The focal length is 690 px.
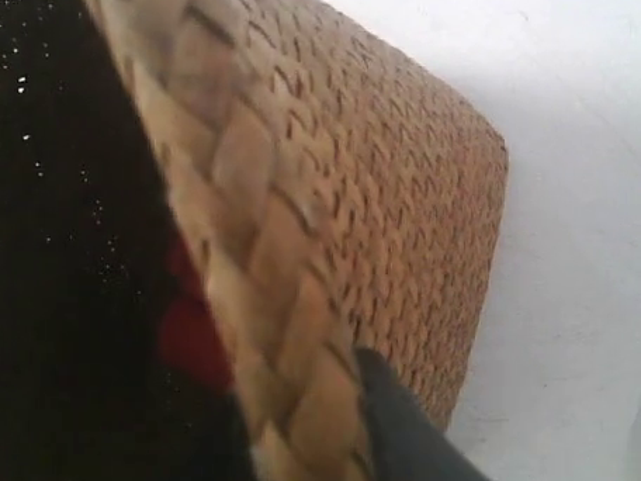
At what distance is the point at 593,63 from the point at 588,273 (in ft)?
0.257

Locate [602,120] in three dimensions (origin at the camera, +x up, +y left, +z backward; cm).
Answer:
(4.5, -10.4, -26.0)

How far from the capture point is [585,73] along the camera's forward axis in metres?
0.264

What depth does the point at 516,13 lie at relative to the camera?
276 mm

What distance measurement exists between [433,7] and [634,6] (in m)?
0.077

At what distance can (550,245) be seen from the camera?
0.269 meters

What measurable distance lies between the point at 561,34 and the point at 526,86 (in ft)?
0.074

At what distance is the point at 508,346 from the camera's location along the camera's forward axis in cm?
27.6

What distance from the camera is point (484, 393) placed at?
0.918ft

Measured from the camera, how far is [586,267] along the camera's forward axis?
0.861 feet

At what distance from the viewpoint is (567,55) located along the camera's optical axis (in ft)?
0.875

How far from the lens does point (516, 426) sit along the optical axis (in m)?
0.274

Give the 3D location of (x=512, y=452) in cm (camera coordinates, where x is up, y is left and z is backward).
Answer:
(-8.2, -7.4, -27.4)

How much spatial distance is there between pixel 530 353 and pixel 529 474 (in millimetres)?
46

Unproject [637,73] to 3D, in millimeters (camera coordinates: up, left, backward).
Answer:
(61, -115, -255)

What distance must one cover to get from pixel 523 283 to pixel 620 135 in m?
0.065

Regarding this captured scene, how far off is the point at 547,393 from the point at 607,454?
0.094 ft

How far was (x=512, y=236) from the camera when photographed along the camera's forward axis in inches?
10.85
